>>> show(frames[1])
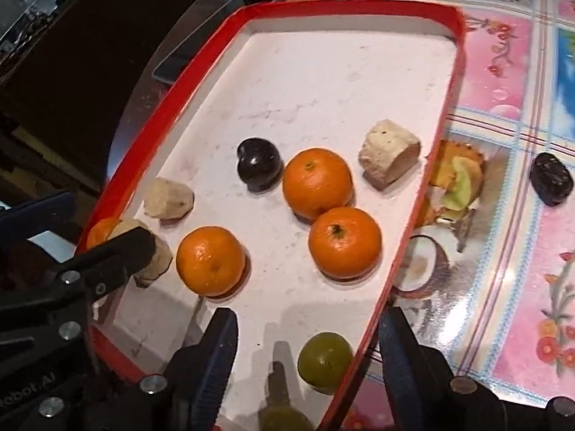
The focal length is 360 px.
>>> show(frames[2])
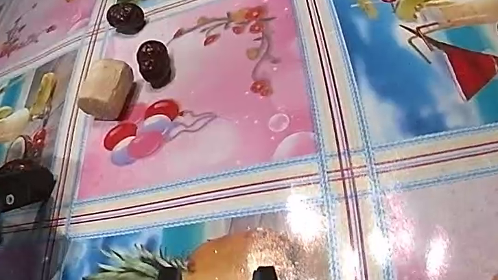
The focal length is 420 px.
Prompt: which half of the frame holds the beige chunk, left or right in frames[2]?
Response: left

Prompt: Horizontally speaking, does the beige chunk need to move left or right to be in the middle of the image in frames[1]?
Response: left

